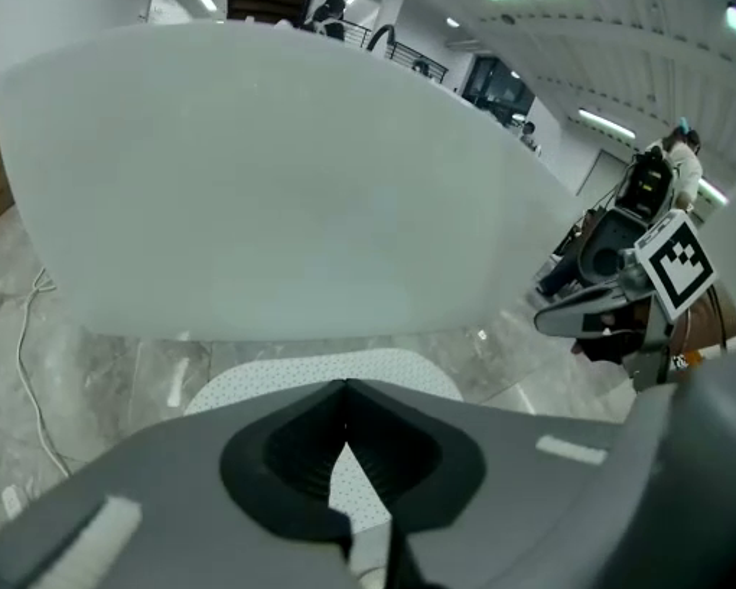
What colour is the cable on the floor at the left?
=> The cable on the floor is white.
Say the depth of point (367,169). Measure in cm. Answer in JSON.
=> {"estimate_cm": 28.1}
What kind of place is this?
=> It is a large indoor room with a hard grey floor and strip lights on the ceiling.
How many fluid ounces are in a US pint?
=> There are 16 US fluid ounces in a US pint.
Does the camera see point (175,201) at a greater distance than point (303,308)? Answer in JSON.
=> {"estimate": false}
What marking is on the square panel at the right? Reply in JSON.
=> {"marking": "black and white blocky fiducial marker"}
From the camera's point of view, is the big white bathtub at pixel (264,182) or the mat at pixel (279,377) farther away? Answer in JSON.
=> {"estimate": "mat"}
